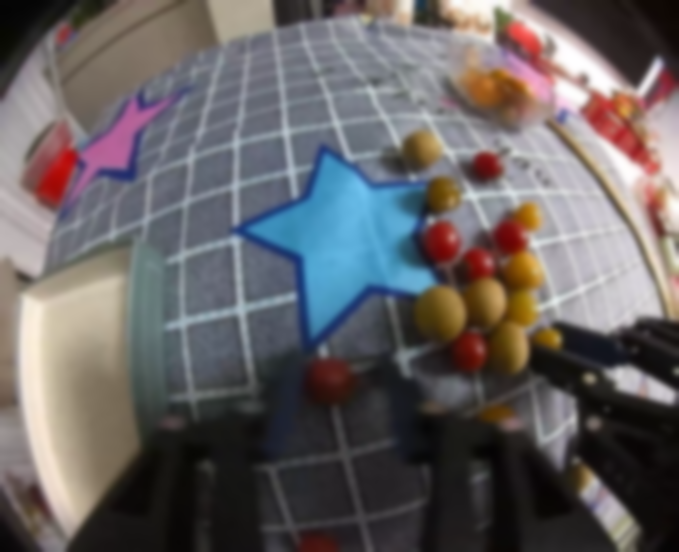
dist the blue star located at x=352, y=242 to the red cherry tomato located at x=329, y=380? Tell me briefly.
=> Straight line: 7.6cm.
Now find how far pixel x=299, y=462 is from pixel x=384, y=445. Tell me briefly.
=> Roughly 4.4cm in a straight line.
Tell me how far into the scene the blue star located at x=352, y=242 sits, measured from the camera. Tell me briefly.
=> It's roughly 14.5cm from the lens.
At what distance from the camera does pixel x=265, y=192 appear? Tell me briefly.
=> Approximately 15.5cm.
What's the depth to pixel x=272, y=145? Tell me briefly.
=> Depth: 16.8cm.
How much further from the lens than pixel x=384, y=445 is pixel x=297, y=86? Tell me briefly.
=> Pixel x=297, y=86 is farther by 7.9cm.
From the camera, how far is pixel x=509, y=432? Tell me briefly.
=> 6.4cm or so.
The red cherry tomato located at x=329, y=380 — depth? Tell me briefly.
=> The camera is 10.6cm from the red cherry tomato located at x=329, y=380.
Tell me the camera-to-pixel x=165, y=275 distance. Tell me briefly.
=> 13.7cm or so.
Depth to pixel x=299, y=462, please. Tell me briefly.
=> Maybe 11.1cm.
